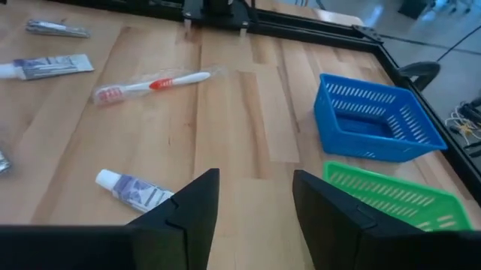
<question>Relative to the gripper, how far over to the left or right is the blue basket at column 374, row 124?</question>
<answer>20.6 centimeters to the right</answer>
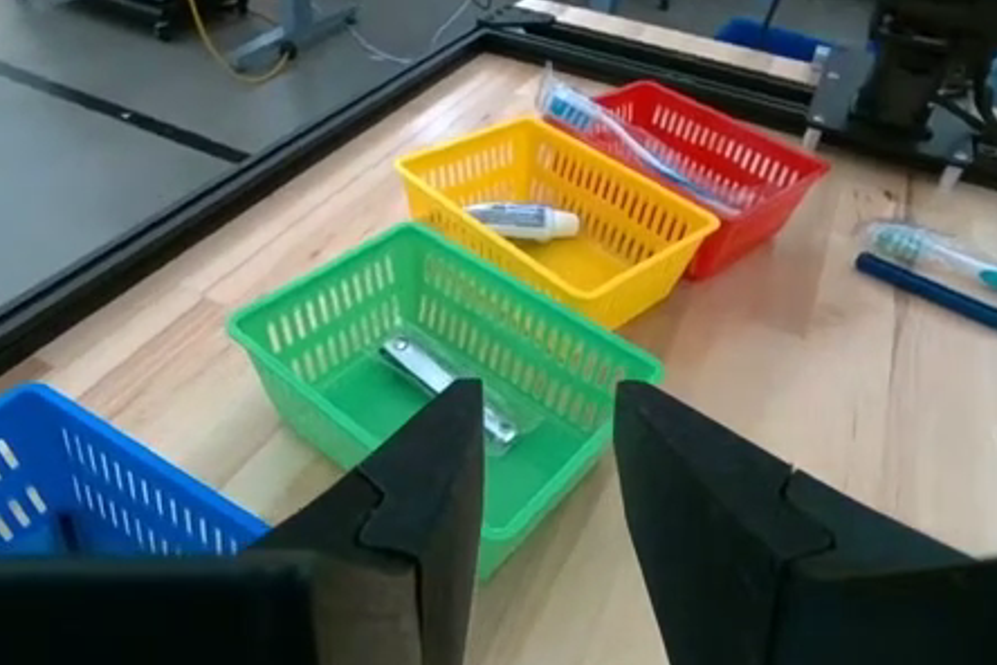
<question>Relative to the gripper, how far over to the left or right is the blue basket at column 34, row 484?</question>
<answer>18.0 centimeters to the left</answer>
